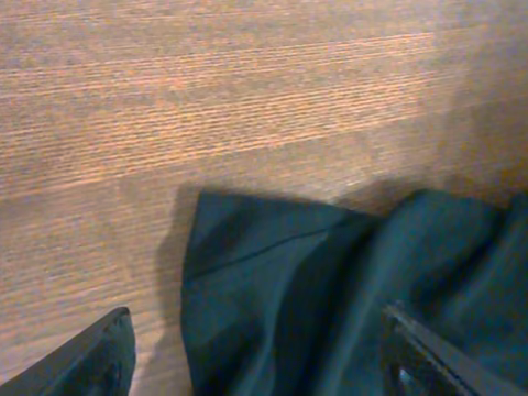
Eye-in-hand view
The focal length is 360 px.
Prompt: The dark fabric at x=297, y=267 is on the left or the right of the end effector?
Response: Right

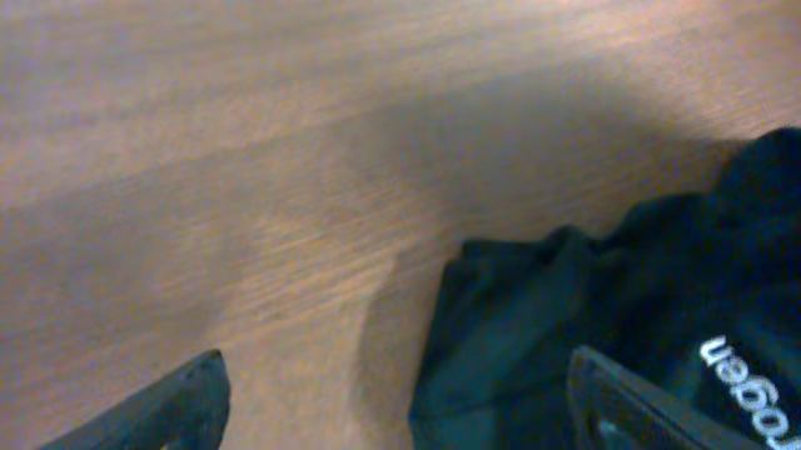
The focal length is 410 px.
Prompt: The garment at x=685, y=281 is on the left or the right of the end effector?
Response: Right

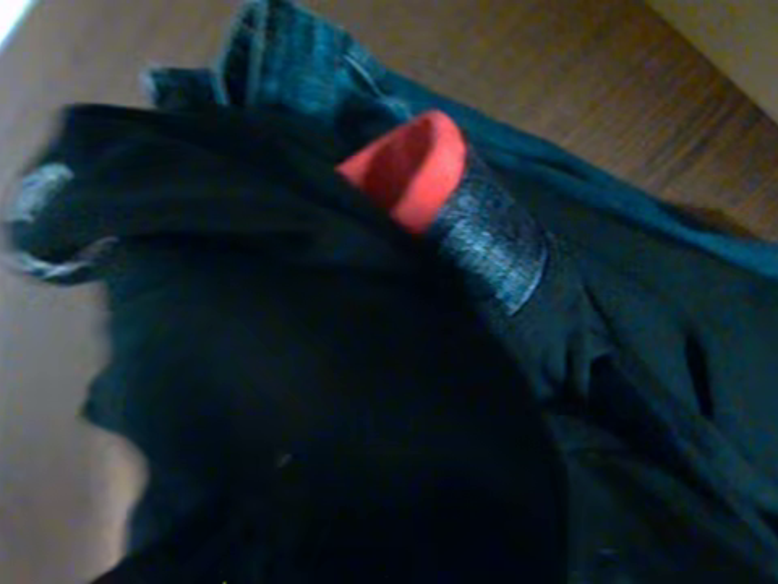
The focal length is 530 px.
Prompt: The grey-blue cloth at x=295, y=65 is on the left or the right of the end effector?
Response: Left

